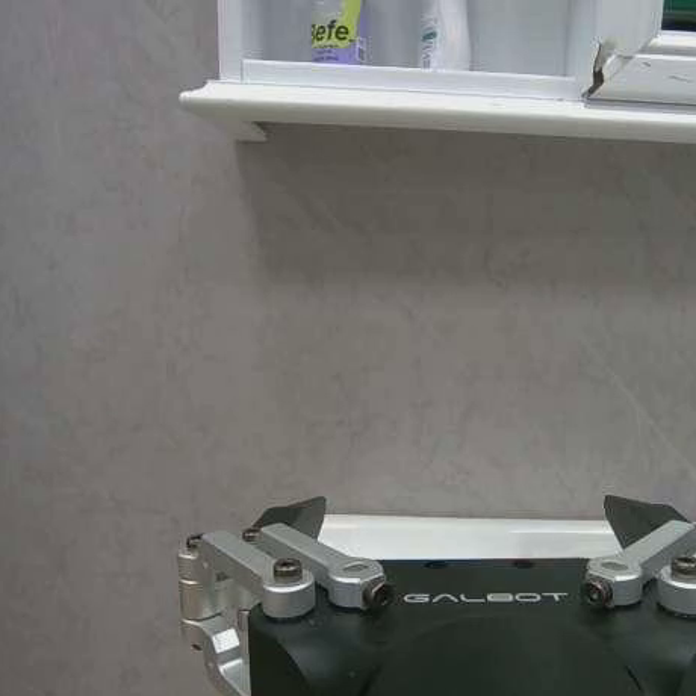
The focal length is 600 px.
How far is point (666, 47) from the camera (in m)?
0.432
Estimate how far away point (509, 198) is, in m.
0.560
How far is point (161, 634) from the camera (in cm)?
64.3
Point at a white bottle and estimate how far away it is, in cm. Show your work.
Location: (444, 29)
Edge pixels: (421, 34), (468, 34)
Size in pixels = 468 - 421 = 47 px
Physical size: about 3.9 cm
Distance = focal length * physical size / size in pixels = 600 * 3.9 / 47 = 49.8 cm
